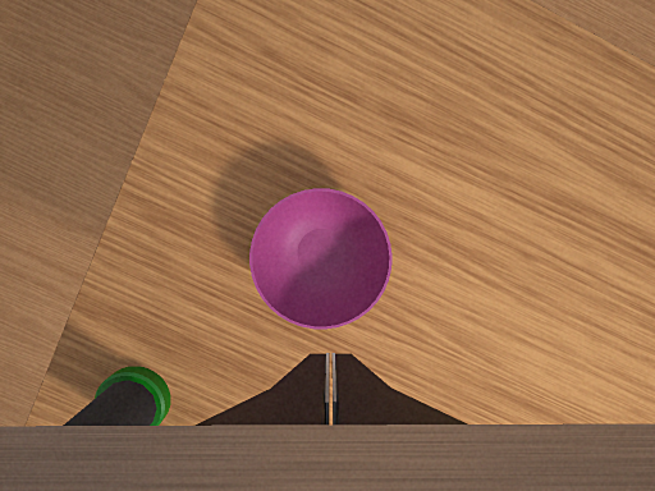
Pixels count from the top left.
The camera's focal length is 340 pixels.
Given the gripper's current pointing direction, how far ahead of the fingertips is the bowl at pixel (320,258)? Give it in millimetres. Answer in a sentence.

Moving straight along its axis, the tool tip reaches the level of the bowl at pixel (320,258) after 319 millimetres.

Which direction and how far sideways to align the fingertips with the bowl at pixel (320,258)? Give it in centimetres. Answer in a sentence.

In the left-right direction, the bowl at pixel (320,258) is displaced from the claw by 1.2 centimetres left.

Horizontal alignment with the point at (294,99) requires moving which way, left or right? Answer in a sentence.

Relative to the end effector, the point at (294,99) falls on the left.

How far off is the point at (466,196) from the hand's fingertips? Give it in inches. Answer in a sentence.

Measured from the fingertips, the point at (466,196) is 14.7 inches away.

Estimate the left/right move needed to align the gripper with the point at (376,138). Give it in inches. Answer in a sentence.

The sideways correction needed to align the end effector with the point at (376,138) is 2.2 inches right.

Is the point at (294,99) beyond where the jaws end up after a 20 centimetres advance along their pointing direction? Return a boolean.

True

